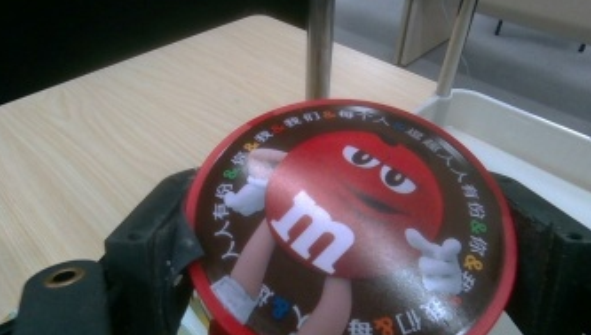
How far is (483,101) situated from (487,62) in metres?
1.88

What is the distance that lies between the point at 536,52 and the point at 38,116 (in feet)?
7.70

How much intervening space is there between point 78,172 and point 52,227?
0.214 ft

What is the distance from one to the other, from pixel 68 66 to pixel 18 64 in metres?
0.07

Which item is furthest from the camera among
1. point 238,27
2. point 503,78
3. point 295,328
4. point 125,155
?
point 503,78

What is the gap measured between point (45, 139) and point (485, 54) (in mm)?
2150

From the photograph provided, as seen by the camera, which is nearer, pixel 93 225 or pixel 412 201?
pixel 412 201

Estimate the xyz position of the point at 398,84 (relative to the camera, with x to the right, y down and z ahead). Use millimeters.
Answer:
(132, -107, 492)

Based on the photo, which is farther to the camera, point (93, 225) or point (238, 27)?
point (238, 27)

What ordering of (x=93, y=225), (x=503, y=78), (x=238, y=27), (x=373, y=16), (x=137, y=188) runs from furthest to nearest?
(x=373, y=16)
(x=503, y=78)
(x=238, y=27)
(x=137, y=188)
(x=93, y=225)

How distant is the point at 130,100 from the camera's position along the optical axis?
0.46 m

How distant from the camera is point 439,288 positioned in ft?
0.23

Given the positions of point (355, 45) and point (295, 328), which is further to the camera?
point (355, 45)

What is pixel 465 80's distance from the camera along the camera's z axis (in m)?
1.83

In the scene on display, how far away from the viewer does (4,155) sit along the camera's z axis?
38.1cm

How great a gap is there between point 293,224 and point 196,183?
0.02 meters

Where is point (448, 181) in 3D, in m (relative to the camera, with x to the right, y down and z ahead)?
(0.034, 0.003, 0.084)

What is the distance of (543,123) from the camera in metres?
0.31

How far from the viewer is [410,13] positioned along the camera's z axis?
5.465 ft

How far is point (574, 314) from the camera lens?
7.1 centimetres

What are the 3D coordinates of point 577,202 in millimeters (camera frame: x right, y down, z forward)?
(221, 28, 298)

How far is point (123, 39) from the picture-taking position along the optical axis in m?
0.73

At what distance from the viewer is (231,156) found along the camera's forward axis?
0.09 m
